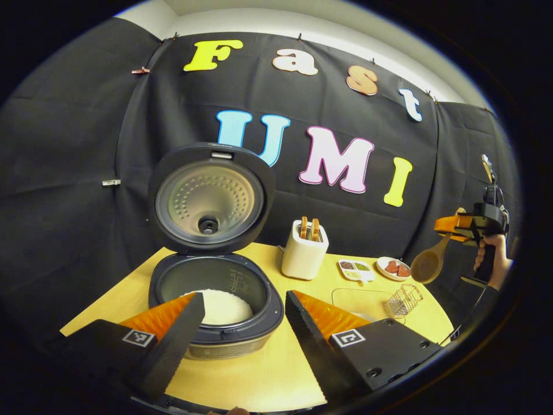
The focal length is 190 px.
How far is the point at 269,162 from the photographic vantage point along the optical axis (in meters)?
0.788

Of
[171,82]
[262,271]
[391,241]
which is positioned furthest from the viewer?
[391,241]

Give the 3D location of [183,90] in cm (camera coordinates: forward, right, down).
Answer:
(65.6, -42.9, -68.3)

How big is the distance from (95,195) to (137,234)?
1.161ft

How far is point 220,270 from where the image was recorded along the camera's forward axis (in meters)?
0.380

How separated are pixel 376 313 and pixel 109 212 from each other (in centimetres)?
119.9

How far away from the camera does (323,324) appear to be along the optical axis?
8.8cm

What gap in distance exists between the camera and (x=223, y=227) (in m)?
0.373

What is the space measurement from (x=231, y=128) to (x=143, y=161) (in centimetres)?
47.6

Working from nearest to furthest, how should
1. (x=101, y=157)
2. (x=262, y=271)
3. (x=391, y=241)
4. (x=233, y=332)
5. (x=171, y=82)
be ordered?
(x=233, y=332), (x=262, y=271), (x=101, y=157), (x=171, y=82), (x=391, y=241)

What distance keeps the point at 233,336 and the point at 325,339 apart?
0.637 ft

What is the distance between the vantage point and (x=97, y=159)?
0.484 meters

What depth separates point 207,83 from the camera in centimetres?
66.2

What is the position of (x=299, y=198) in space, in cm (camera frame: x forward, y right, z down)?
(83.8, 10.8, -4.6)

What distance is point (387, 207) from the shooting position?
2.851 feet

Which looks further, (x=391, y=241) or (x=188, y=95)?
(x=391, y=241)

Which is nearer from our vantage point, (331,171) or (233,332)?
(233,332)

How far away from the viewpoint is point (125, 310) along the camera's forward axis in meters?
0.258

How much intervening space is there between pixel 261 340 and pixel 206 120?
905mm

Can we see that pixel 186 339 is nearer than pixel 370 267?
Yes

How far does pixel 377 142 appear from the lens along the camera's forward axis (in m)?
0.776

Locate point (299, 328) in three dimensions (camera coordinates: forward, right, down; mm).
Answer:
(98, 20, 92)

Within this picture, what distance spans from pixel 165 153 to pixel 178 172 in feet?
2.033
